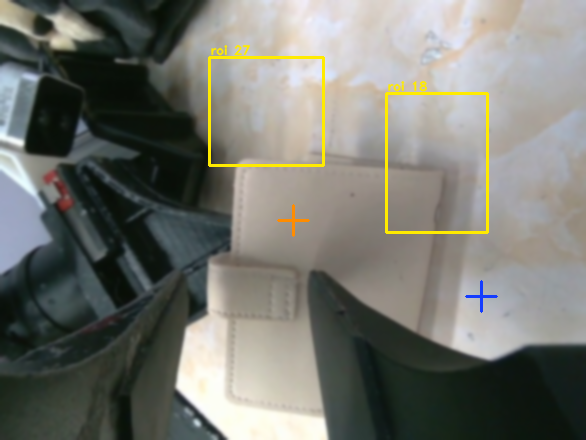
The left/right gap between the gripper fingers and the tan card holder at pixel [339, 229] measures 1.4 inches to the right.
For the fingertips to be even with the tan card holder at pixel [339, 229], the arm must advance 0.6 inches.
